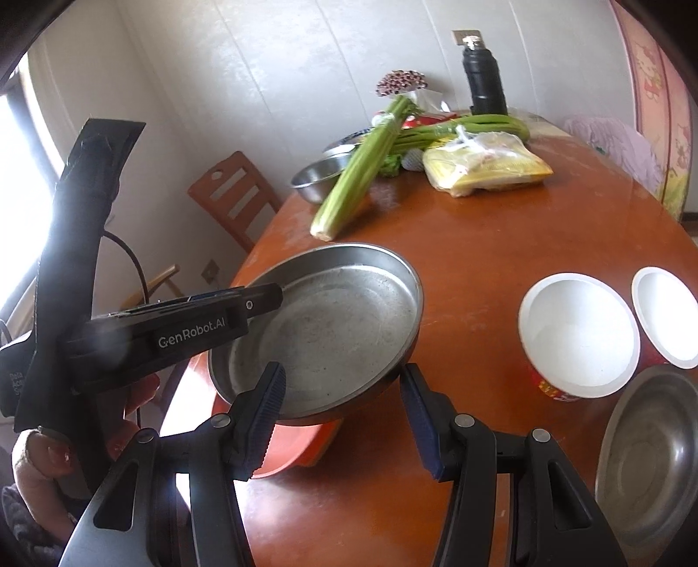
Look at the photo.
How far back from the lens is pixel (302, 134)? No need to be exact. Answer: Roughly 41 in
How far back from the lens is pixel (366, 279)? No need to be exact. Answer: Roughly 7 in
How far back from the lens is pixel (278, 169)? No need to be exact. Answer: Roughly 46 in
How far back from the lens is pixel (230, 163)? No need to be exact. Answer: Roughly 41 in
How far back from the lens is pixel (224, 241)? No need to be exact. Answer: Roughly 51 in
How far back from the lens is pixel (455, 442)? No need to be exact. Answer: Roughly 3 in
